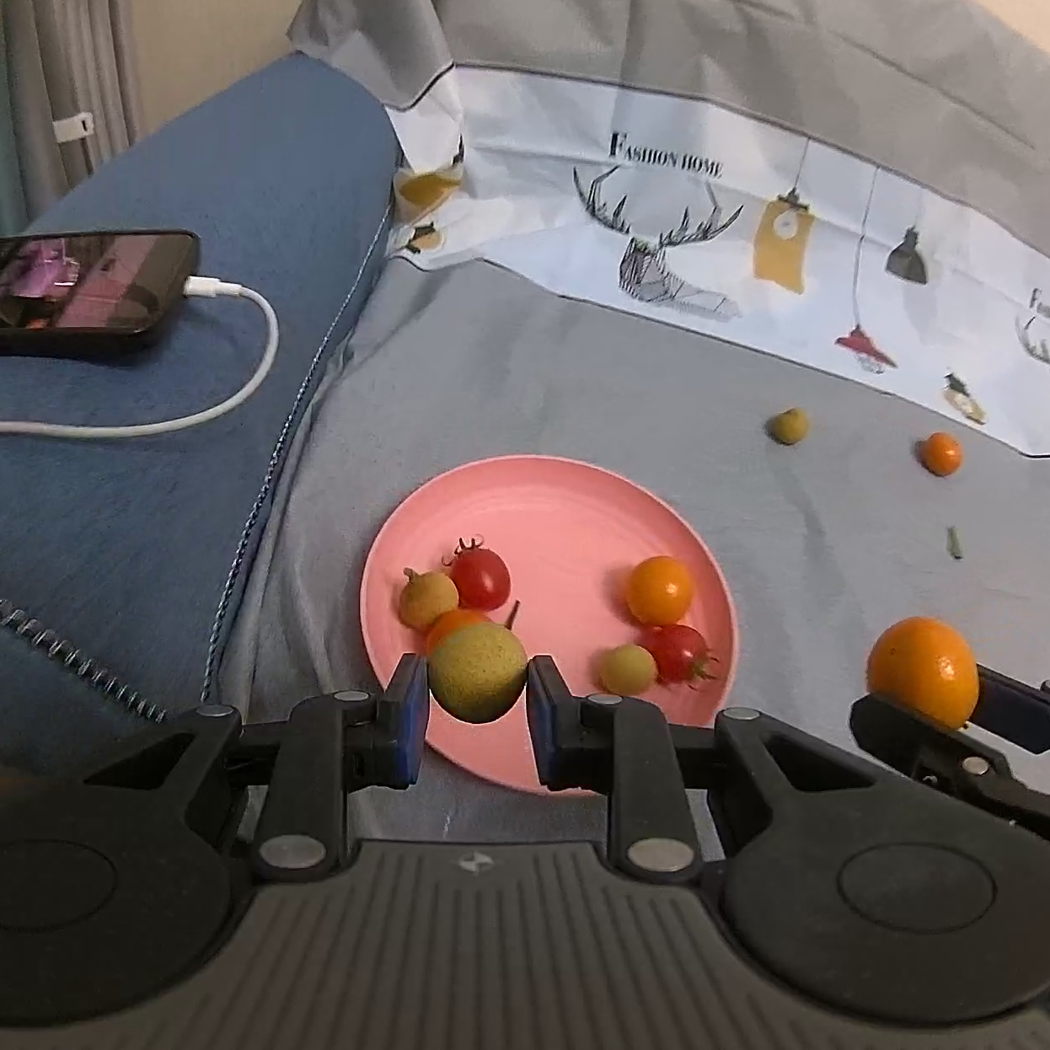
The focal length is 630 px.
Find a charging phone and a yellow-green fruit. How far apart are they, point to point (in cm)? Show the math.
Charging phone: at (68, 294), depth ≈ 20.2 cm
Yellow-green fruit: at (476, 667), depth ≈ 13.6 cm
Offset across the image ≈ 20.6 cm
Depth offset = 20.2 − 13.6 = 6.6 cm
Straight-line distance = √(offset across the image² + depth offset²) = √(20.6² + 6.6²) = 21.6 cm
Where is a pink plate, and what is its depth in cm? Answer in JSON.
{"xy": [570, 527], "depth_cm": 36.2}
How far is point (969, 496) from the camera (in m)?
0.444
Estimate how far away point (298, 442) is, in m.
0.357
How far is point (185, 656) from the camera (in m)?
0.230
